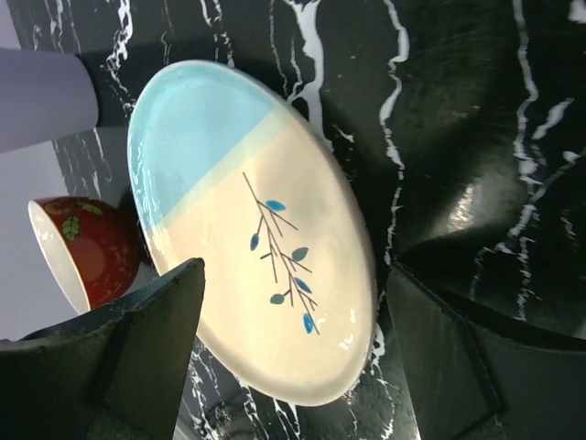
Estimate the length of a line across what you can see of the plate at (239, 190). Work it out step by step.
Physical size: about 19.1 cm
Edge pixels: (157, 73), (352, 384)
Size in pixels = sqrt((352 - 157)^2 + (384 - 73)^2) = 367 px
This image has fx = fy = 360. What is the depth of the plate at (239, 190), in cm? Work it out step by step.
Depth = focal length * physical size / size in pixels = 360 * 19.1 / 367 = 18.7 cm
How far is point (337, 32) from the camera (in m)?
0.132
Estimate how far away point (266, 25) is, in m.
0.152
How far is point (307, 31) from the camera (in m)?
0.140
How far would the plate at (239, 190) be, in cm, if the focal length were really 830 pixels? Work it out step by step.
Depth = focal length * physical size / size in pixels = 830 * 19.1 / 367 = 43.2 cm
